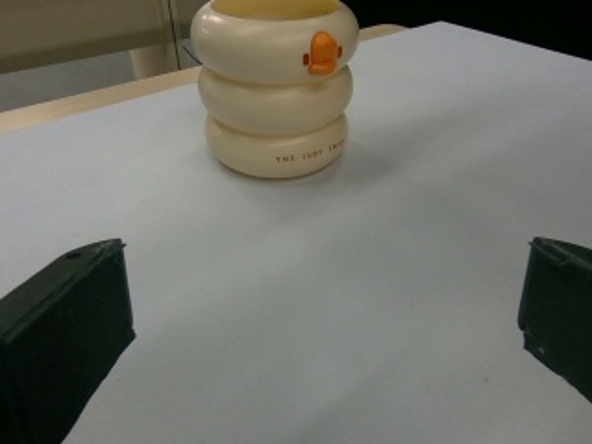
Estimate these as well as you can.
Work out how far the point at (154, 226) is from the point at (420, 385). I need it in mm. Tell me briefly. Answer: Roughly 168 mm.
how far apart the point at (524, 404) and the point at (283, 86)
I need it in mm. Tell me briefly. Answer: Best guess: 196 mm.
What is the Euclidean distance between the point at (276, 80) and the point at (306, 78)? I need it in mm. Answer in a sentence. Answer: It comes to 17 mm.
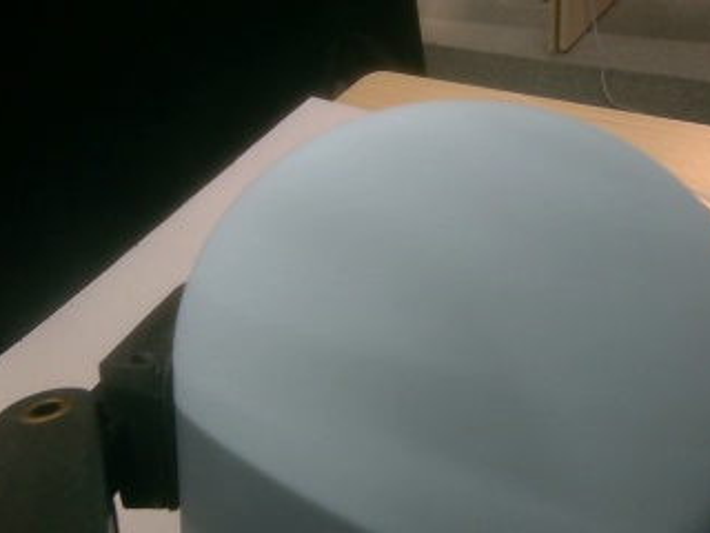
Work out how far the point at (167, 227) is from the point at (511, 78). I need it in mm. Tell me briefly. Answer: Roughly 1618 mm.
how far apart the point at (564, 41) and the point at (49, 332)
I need it in mm. Tell me briefly. Answer: Best guess: 1893 mm.
What is the Euclidean distance between the point at (511, 43) and the point at (211, 223)? I need it in mm. Answer in a sentence. Answer: It comes to 1831 mm.
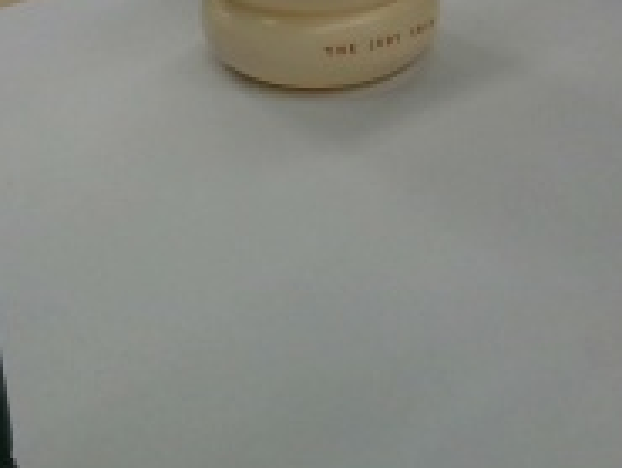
Work out how far the point at (25, 351) is from the point at (290, 314). I need it in mm. Tell me briefly. Answer: Roughly 74 mm.
how far apart the point at (569, 92) and the point at (590, 21)
I need it in mm. Tell me briefly. Answer: Best guess: 73 mm.
What is the Euclidean distance between the point at (223, 193) and the point at (361, 190)? I need it in mm. Answer in a sentence. Answer: It comes to 48 mm.
